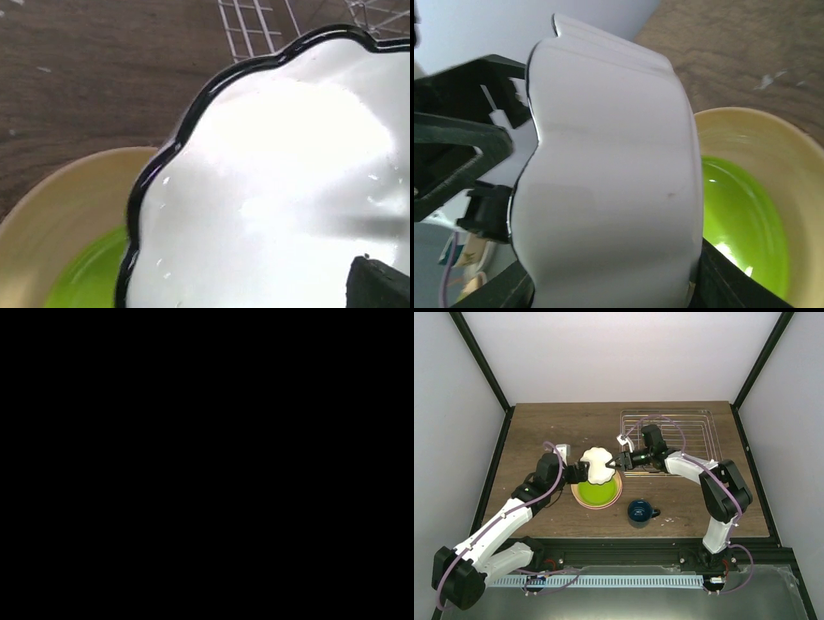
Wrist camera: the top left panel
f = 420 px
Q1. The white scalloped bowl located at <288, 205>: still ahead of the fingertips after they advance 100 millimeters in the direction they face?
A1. Nope

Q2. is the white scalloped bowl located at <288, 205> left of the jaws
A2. Nope

